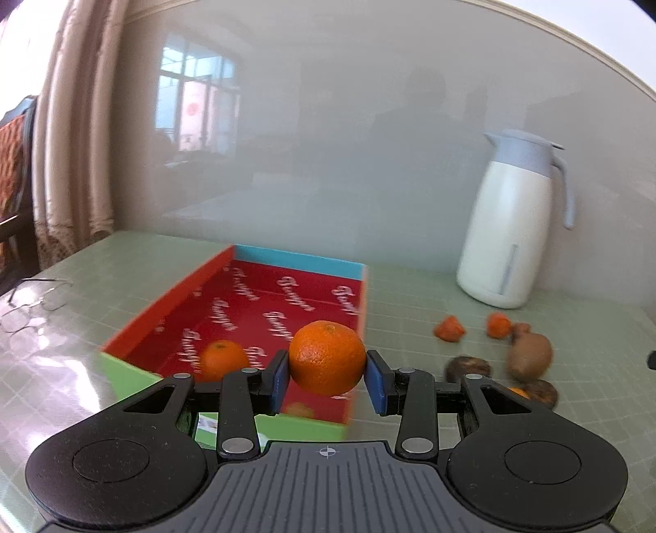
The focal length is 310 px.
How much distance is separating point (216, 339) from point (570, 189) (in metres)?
0.51

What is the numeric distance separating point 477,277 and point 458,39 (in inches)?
16.15

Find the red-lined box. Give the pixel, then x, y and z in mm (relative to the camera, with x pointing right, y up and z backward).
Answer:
(287, 294), at (-49, -14, -373)

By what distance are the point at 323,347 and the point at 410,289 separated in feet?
1.11

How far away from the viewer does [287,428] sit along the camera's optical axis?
0.15 meters

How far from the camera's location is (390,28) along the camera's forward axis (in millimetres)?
376

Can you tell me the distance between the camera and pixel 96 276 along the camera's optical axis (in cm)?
35.4

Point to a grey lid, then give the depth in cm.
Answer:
[522,147], 32.9 cm

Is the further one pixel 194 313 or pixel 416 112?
pixel 416 112

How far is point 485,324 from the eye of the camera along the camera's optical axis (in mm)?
363

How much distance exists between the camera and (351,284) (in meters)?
0.36

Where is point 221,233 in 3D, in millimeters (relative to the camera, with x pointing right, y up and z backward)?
(-206, 98, -566)

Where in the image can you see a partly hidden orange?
[519,392]

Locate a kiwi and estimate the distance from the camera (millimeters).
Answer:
(529, 355), 249 millimeters

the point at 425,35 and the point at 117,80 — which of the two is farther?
the point at 117,80

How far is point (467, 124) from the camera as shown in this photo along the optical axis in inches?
16.73

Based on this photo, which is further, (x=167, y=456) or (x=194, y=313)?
(x=194, y=313)

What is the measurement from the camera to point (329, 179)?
0.50 m

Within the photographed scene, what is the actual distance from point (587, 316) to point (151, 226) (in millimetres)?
894

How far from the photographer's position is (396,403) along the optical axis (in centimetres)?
9.8

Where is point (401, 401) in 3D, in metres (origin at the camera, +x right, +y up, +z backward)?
(0.025, -0.040, -0.098)
